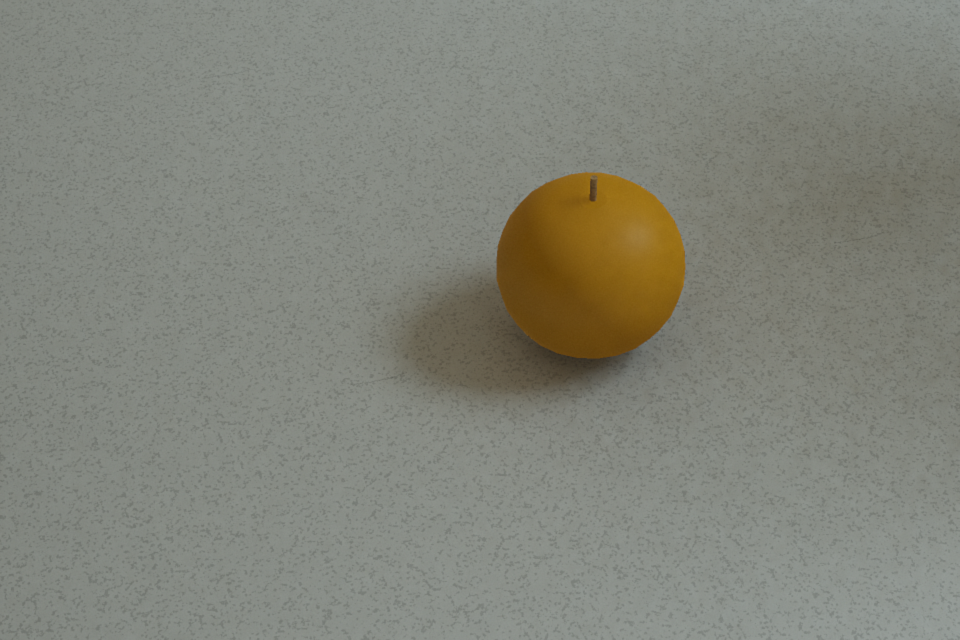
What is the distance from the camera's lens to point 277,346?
26.21 inches

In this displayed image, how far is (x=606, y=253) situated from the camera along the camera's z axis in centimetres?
61.4

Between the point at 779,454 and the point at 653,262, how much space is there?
3.22 inches

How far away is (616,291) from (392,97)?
0.661ft

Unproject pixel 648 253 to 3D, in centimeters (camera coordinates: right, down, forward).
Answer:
(6.0, -2.3, 61.9)

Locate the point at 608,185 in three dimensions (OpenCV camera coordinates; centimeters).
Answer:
(4.6, -4.9, 63.3)

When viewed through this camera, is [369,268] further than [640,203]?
Yes

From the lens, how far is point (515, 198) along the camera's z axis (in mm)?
725

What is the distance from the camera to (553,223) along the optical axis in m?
0.621

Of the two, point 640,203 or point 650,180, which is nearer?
point 640,203

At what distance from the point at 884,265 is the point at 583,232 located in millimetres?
145

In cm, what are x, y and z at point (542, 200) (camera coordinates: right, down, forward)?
(2.3, -4.3, 63.2)

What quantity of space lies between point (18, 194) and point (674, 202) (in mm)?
273

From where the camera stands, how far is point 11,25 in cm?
81.8

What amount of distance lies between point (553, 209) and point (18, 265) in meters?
0.224

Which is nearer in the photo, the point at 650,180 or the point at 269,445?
the point at 269,445

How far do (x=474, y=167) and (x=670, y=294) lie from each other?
142mm

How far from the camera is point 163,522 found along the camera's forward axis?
1.988 ft

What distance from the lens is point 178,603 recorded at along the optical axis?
0.581 metres

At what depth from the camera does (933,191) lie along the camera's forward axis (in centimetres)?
72.4

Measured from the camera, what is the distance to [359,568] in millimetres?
590
